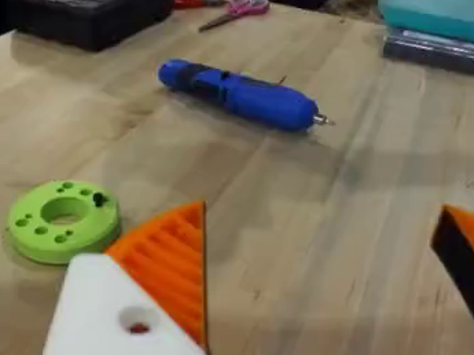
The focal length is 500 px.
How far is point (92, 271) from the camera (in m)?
0.145
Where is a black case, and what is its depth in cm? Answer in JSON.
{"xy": [87, 10], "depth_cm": 69.6}
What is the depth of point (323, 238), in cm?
43.0
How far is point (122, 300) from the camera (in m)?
0.135
